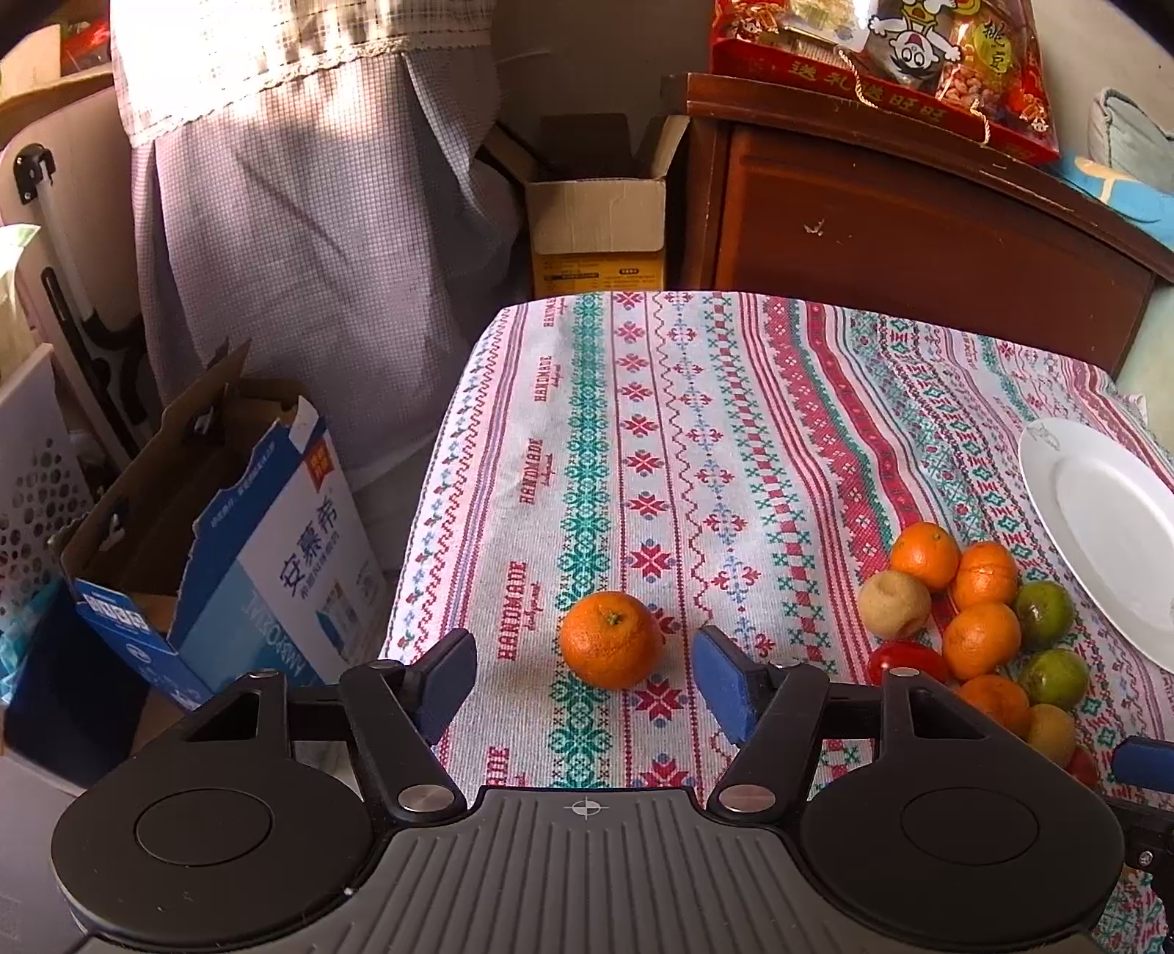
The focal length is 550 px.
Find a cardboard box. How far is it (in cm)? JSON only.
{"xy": [226, 558], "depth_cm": 30.4}
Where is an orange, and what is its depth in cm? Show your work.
Position in the image: (609, 637)
Edge pixels: (560, 640), (660, 640)
Apparent span = 660 - 560 = 100 px
True span ≈ 3.0 cm
Distance = focal length * true span / apparent span = 550 * 3.0 / 100 = 16.5 cm
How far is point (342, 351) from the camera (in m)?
0.429
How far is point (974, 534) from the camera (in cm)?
21.8
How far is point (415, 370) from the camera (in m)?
0.455
